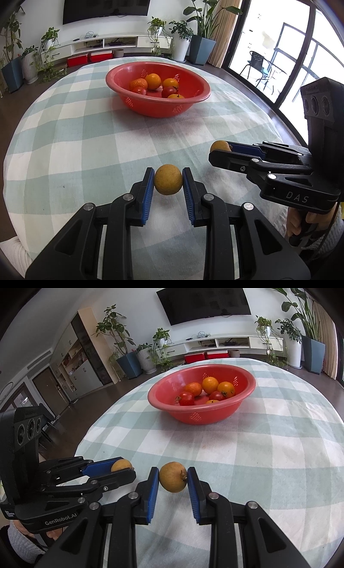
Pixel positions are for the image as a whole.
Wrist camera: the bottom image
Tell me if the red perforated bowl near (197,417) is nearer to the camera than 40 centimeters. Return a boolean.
True

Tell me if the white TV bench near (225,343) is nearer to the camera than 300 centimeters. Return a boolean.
True

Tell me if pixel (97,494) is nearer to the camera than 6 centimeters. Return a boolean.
False

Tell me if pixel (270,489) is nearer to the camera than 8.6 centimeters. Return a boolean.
False

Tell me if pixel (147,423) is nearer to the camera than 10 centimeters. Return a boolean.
False

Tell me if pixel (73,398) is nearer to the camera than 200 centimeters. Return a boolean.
False

